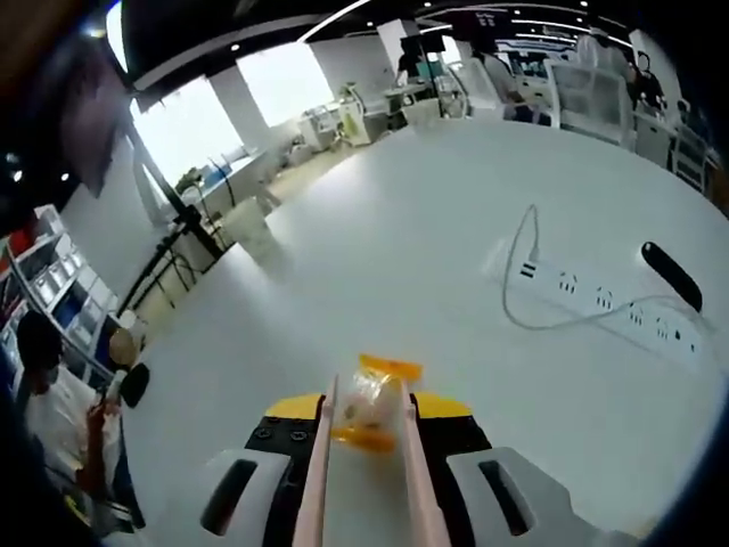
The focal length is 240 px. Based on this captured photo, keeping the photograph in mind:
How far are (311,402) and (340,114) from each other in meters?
3.964

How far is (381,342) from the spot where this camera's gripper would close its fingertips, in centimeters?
6.7

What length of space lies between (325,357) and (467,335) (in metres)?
0.119

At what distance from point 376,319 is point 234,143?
4.390m

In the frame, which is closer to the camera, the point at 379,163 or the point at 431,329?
the point at 431,329

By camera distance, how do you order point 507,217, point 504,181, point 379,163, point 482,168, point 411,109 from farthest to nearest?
point 411,109 → point 379,163 → point 482,168 → point 504,181 → point 507,217

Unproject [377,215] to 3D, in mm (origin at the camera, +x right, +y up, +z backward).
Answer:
(13, 91, -323)

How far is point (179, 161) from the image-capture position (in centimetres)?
260.5

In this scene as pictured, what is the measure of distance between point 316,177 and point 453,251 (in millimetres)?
3082

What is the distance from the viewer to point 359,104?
8.726 feet

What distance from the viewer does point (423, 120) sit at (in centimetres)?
55.7

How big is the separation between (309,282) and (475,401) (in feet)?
0.698

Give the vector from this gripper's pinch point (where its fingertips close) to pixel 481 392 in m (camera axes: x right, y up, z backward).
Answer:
(0.065, -0.019, -0.012)

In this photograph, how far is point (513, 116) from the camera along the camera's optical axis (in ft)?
3.515

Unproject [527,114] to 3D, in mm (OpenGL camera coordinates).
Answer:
(1072, 1129, -1060)

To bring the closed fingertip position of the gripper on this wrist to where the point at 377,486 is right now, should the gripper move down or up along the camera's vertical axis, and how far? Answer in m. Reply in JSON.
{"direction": "down", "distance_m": 0.078}

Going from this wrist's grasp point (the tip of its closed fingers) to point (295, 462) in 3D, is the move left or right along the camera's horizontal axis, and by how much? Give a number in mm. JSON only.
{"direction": "left", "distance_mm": 32}

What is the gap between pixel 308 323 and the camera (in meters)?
0.234

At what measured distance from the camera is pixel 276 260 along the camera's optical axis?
1.100 ft

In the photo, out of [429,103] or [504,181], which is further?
[429,103]

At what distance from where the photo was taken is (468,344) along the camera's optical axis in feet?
0.545

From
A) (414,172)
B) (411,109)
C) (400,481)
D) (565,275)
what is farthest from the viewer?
(411,109)

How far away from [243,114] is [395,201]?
14.581 feet

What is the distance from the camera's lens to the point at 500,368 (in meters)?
0.145

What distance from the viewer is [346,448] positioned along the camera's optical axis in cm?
14.2

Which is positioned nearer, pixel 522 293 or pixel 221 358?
pixel 522 293

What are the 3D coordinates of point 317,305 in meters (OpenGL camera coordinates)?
(-0.052, -0.024, -0.246)
